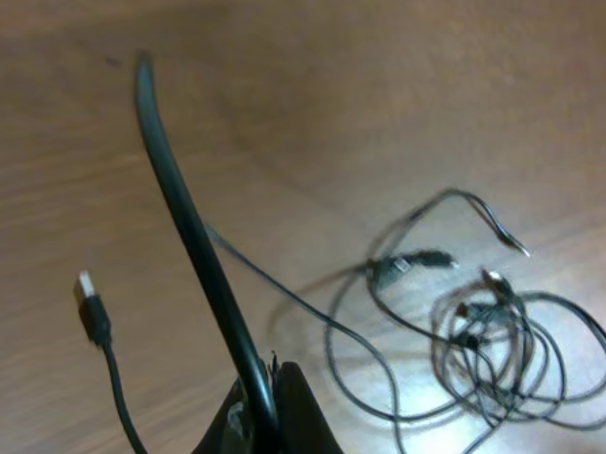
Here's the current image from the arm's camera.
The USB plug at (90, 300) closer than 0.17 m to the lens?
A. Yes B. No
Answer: B. No
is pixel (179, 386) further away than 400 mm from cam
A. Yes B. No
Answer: B. No
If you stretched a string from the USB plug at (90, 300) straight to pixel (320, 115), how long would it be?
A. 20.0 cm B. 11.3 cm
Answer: A. 20.0 cm
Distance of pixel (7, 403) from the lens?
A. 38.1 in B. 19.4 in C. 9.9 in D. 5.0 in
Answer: C. 9.9 in
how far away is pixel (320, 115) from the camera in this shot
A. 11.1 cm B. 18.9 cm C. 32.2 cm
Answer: C. 32.2 cm
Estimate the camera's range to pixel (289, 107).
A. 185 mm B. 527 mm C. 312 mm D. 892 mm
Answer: C. 312 mm
